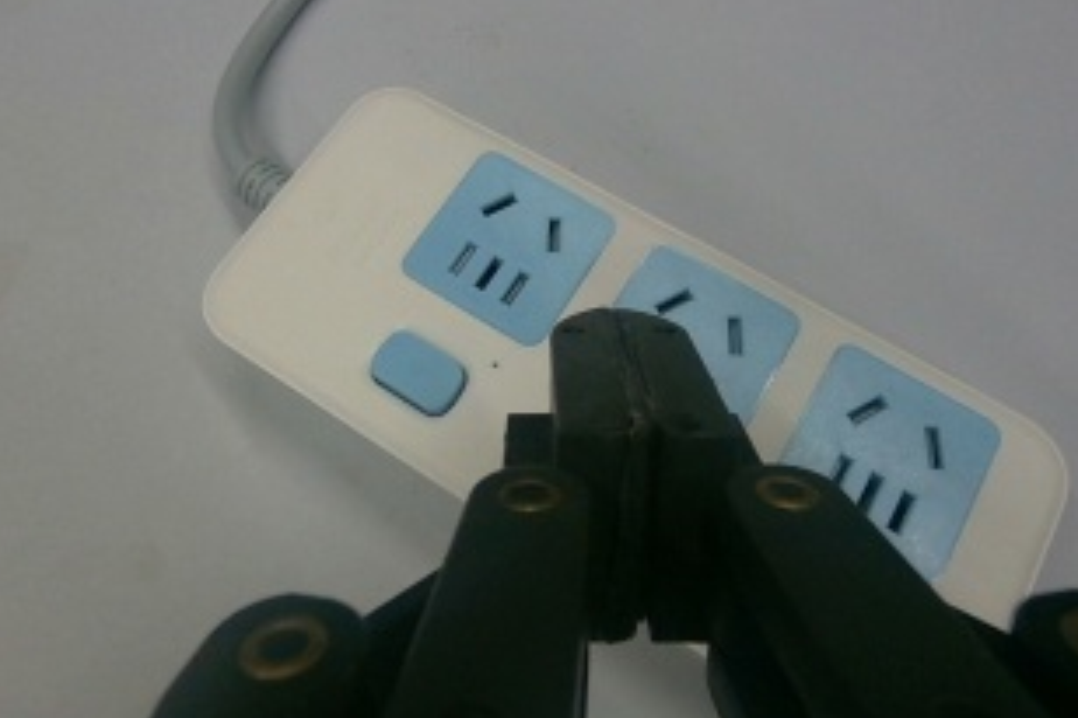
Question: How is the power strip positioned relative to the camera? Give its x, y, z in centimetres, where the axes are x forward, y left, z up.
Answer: 16.0, 4.6, 1.8

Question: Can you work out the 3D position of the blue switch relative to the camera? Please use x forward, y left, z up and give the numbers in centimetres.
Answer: 14.8, 2.4, -0.9

